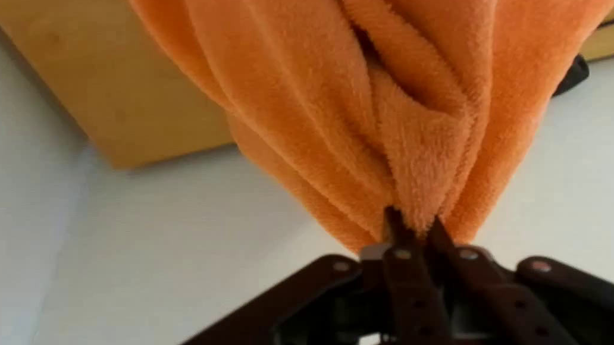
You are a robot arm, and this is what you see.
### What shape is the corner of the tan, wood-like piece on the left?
It is a roughly square corner, slightly rounded at the tip.

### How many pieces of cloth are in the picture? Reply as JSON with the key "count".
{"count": 1}

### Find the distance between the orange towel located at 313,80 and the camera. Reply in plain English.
Estimated at 15.4 cm.

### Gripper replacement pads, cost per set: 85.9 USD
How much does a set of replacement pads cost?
85.9 USD

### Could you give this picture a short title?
Orange towel in a black gripper

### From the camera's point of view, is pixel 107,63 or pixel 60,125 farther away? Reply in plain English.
Pixel 60,125.

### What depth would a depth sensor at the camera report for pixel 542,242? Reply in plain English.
Roughly 39.3 cm.

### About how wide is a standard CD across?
About 12 centimetres

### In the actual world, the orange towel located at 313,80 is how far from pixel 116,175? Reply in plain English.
47.2 cm

